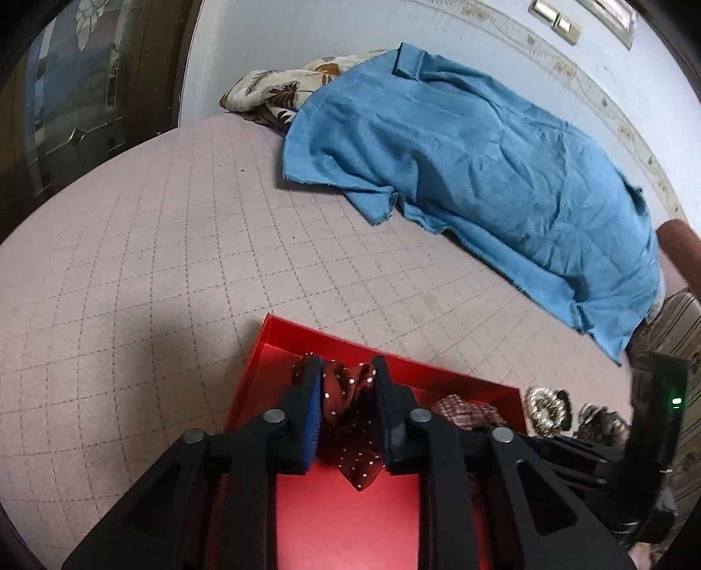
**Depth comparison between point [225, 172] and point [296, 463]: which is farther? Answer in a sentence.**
Point [225, 172] is more distant.

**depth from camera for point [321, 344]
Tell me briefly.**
About 7.2 inches from the camera.

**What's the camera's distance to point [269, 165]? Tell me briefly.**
Roughly 14.8 inches from the viewpoint.

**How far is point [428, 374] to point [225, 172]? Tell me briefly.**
About 14.4 inches.

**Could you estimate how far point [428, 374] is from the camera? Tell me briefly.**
Maybe 7.7 inches.

